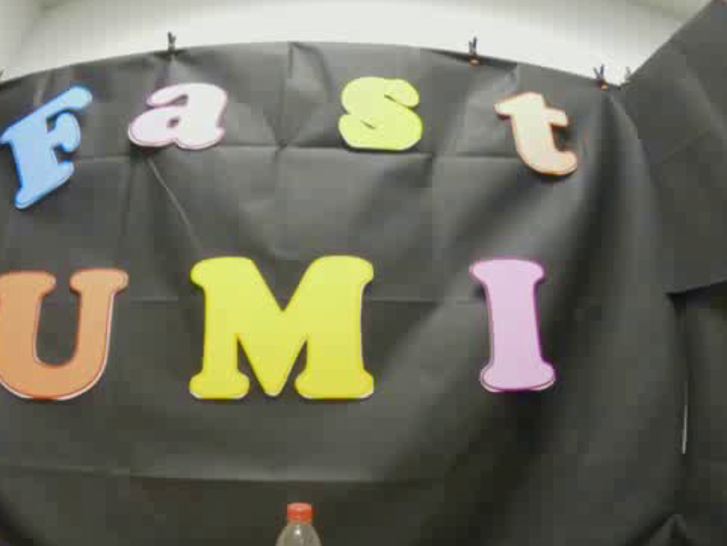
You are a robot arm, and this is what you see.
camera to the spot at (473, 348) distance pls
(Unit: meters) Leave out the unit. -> 0.953
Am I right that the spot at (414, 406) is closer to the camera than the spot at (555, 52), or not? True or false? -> true
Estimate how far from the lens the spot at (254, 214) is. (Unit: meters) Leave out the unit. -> 1.003
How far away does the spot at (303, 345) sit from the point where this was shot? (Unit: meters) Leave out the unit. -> 0.931
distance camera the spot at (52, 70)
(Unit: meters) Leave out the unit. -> 1.078
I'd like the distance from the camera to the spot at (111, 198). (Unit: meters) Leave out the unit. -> 0.976
